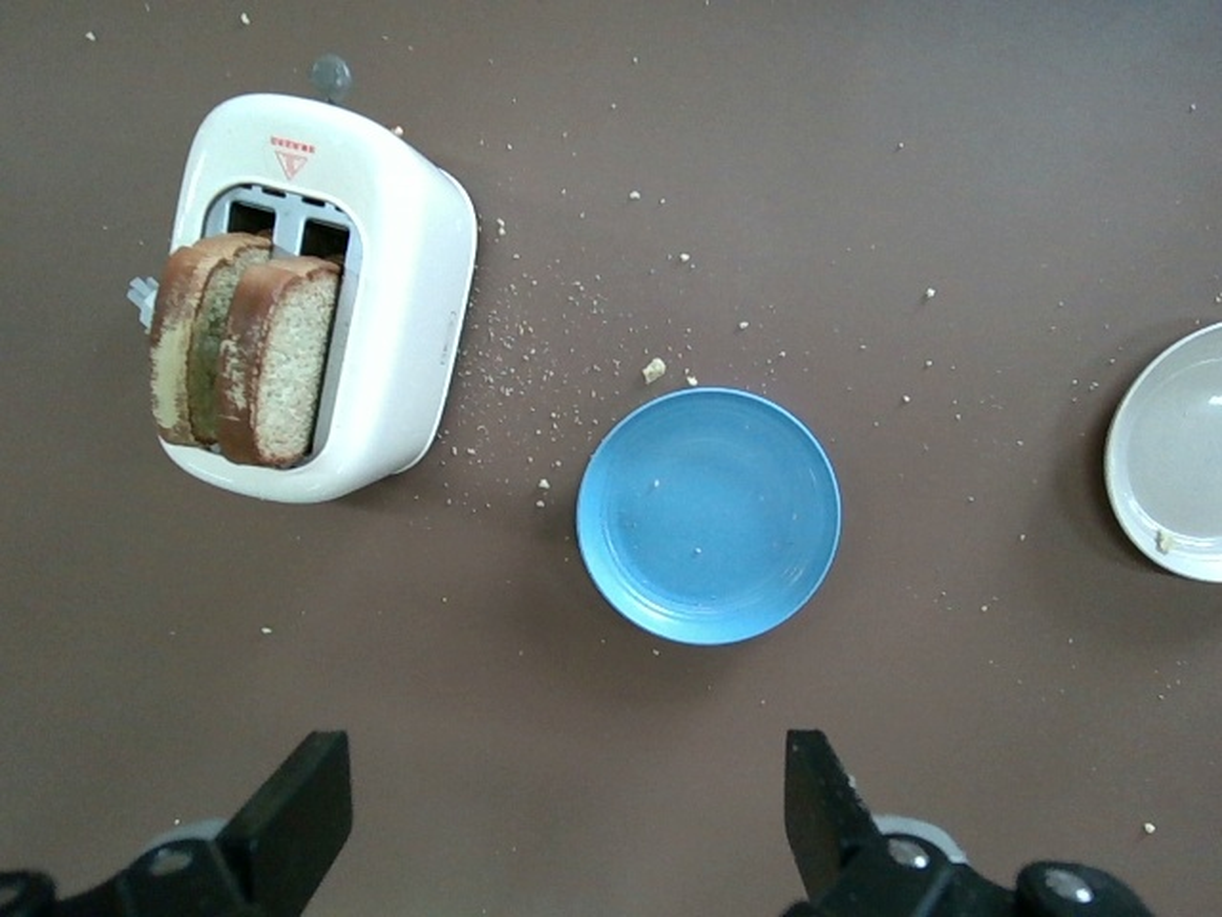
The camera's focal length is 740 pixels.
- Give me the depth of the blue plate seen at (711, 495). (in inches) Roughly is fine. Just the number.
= 22
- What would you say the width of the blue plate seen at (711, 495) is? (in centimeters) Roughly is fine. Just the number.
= 20
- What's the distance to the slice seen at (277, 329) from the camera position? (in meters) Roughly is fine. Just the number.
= 0.35
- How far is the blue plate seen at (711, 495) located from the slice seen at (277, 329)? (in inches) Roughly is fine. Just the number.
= 13
